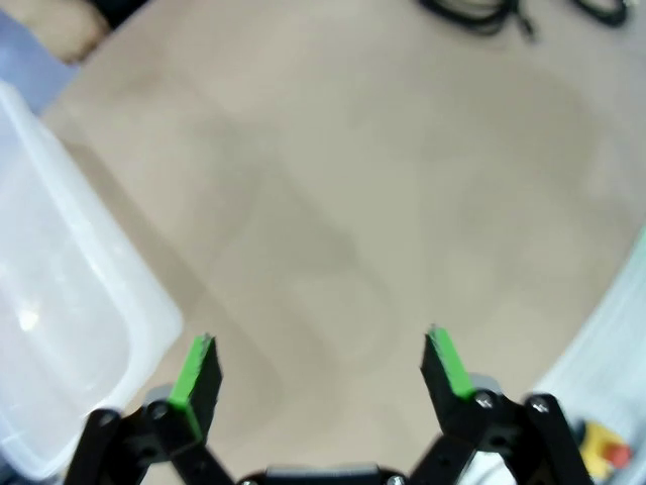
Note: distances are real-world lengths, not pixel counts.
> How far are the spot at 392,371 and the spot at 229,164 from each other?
233 millimeters.
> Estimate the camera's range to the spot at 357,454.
299 millimeters.
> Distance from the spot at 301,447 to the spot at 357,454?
52 millimeters.
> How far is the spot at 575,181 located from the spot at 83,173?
509 millimeters.
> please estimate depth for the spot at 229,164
316 millimeters.
